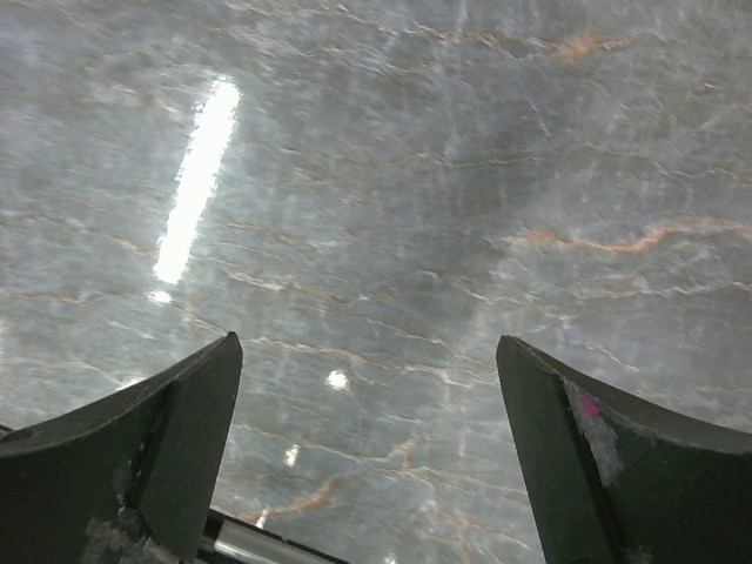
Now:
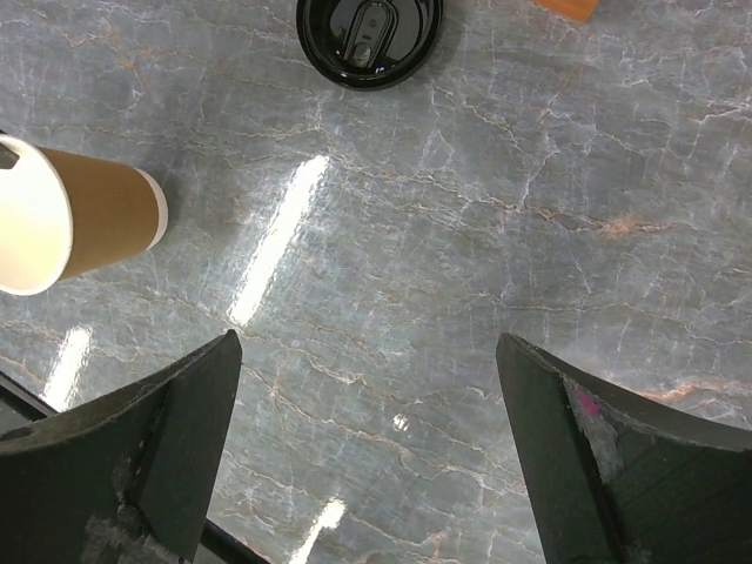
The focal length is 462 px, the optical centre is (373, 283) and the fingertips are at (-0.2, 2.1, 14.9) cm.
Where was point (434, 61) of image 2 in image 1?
out of view
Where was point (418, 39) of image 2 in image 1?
out of view
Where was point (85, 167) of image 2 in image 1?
out of view
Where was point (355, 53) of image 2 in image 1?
out of view
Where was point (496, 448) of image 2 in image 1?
[458, 336]
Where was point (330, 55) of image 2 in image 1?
out of view
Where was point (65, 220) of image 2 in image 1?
out of view
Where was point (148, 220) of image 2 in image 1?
out of view
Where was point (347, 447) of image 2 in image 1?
[287, 366]
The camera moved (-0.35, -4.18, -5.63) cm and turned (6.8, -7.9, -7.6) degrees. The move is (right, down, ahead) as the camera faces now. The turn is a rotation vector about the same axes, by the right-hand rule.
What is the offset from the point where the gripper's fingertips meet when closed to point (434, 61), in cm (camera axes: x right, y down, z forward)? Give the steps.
Same point in image 1: out of view, so can't triangulate
Estimated depth ≈ 29.2 cm
Right of the camera ≈ 3.9 cm
Down from the camera ≈ -14.2 cm
Offset = (right, down, depth) − fingertips = (3.9, -14.2, 29.2) − (-0.2, 2.1, 14.9) = (4.1, -16.3, 14.3) cm
If I closed now, would that point be between the fingertips? no
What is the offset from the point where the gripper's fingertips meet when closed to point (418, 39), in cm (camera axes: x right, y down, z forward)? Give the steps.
Same point in image 1: out of view, so can't triangulate
Estimated depth ≈ 28.2 cm
Right of the camera = (x − centre x) × depth / focal length = (418 − 373) × 28.2 / 462 = 2.7 cm
Down from the camera = (y − centre y) × depth / focal length = (39 − 283) × 28.2 / 462 = -14.9 cm
Offset = (right, down, depth) − fingertips = (2.7, -14.9, 28.2) − (-0.2, 2.1, 14.9) = (2.9, -17.0, 13.3) cm
If I closed now, would that point be between the fingertips? no
